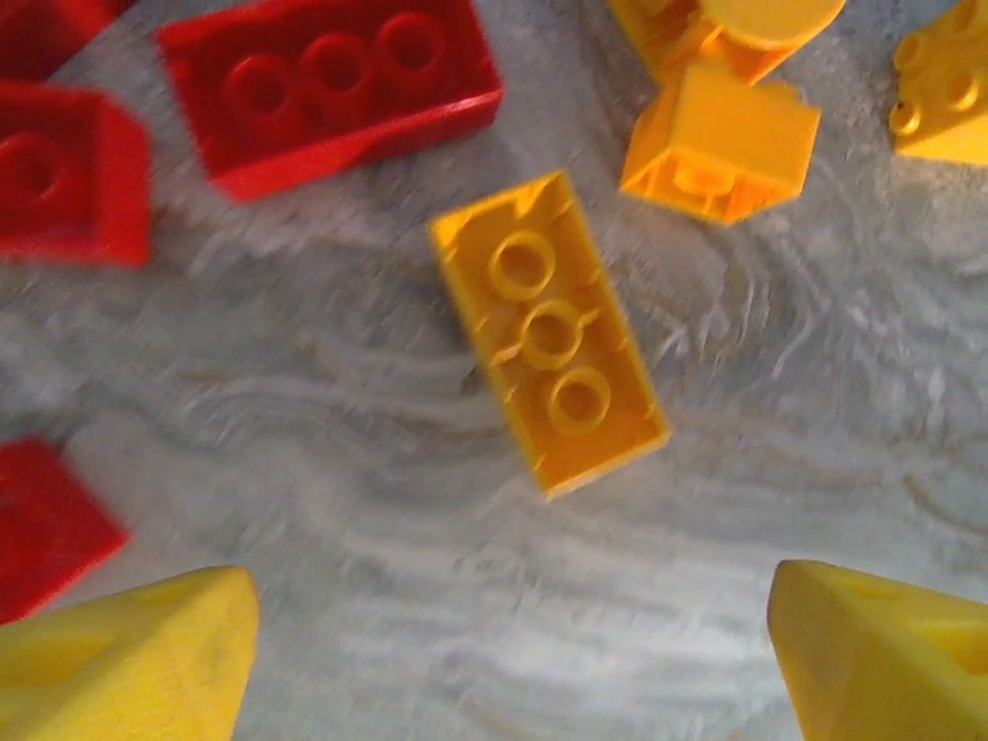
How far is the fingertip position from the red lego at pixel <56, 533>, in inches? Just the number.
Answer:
3.7
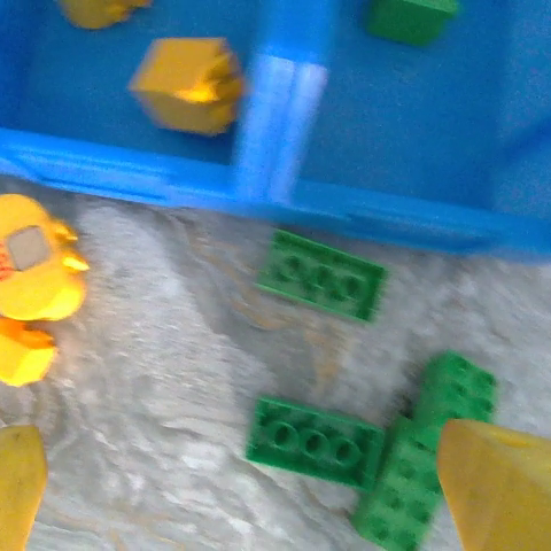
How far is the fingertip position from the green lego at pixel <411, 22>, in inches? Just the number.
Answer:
10.2
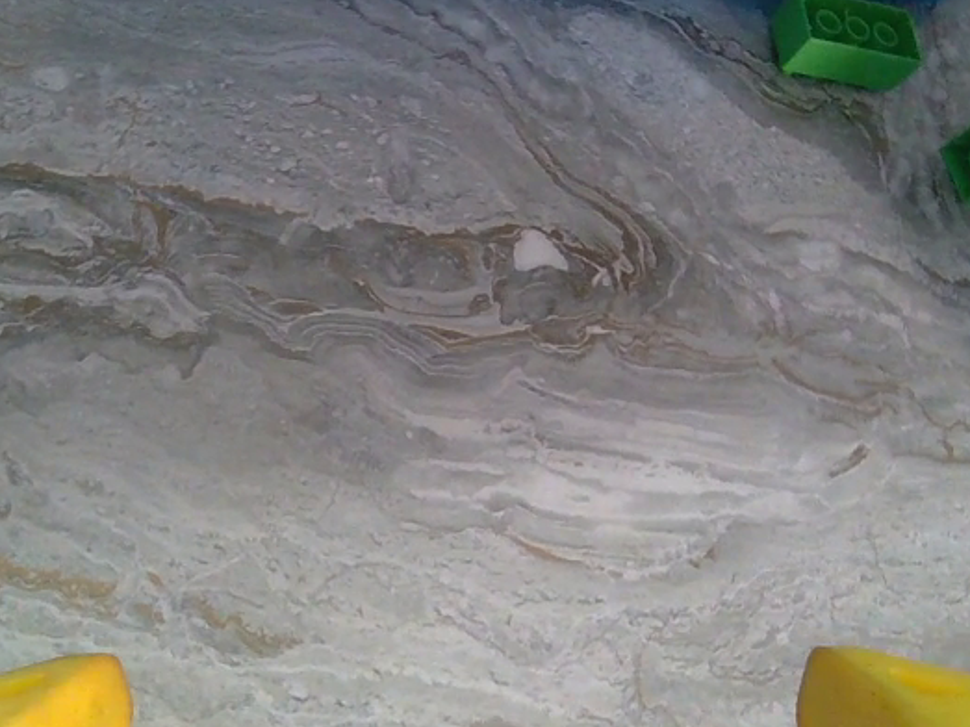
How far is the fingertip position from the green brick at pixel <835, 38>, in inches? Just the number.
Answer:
14.5
